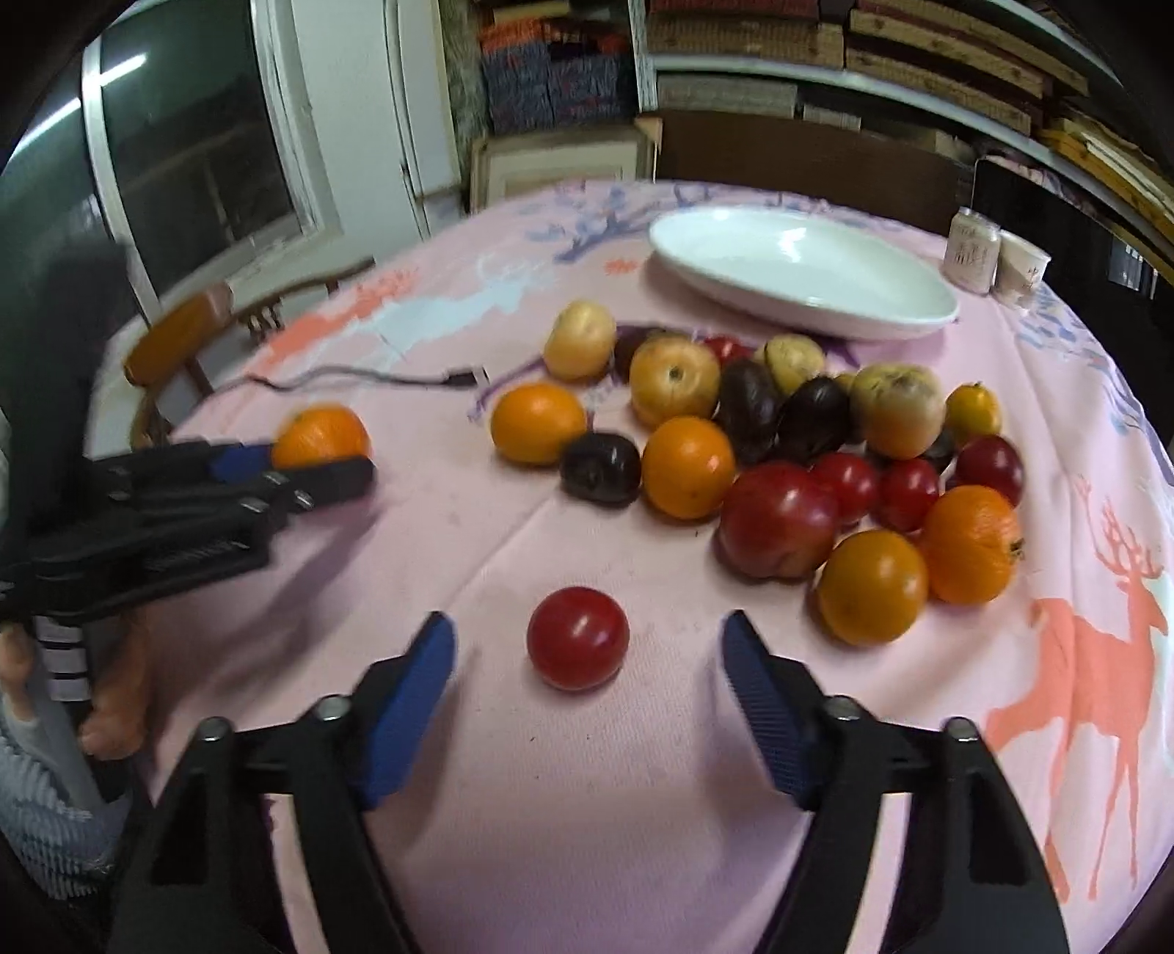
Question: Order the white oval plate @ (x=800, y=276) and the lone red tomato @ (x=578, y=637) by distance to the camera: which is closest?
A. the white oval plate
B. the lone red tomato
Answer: B. the lone red tomato

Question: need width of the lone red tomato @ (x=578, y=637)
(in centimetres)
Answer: 2.9 cm

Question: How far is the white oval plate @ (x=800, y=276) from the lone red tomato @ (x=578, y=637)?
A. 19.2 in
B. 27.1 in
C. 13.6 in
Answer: C. 13.6 in

